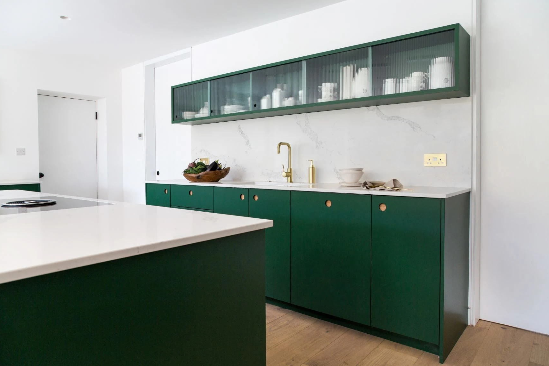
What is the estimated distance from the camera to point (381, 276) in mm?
2171

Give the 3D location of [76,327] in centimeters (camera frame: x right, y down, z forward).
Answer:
(-45, 33, 88)

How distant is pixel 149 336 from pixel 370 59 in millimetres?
2142

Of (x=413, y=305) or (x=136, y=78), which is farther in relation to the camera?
(x=136, y=78)

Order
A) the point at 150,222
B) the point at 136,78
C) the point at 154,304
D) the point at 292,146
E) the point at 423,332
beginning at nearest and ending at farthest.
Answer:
the point at 154,304
the point at 150,222
the point at 423,332
the point at 292,146
the point at 136,78

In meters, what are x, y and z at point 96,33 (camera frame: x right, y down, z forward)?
(-1.78, -1.50, 3.85)

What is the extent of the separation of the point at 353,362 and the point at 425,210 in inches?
34.1

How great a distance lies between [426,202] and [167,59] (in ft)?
12.2

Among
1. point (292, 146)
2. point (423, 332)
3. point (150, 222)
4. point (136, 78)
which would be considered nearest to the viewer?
point (150, 222)

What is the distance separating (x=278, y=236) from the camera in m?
2.65

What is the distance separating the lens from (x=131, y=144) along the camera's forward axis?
5.28m

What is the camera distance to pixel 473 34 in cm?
238

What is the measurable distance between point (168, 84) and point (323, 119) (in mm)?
2579

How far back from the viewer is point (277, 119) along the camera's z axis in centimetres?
336

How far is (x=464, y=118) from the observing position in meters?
2.42

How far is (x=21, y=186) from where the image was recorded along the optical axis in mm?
4333

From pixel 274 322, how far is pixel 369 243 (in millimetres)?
831

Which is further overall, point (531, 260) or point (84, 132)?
point (84, 132)

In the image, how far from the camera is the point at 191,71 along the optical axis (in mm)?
4140

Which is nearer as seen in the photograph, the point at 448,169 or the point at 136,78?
the point at 448,169

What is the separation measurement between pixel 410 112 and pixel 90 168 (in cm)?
440

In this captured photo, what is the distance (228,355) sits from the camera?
4.00 feet

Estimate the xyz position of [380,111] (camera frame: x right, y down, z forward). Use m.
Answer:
(0.76, -0.51, 2.75)
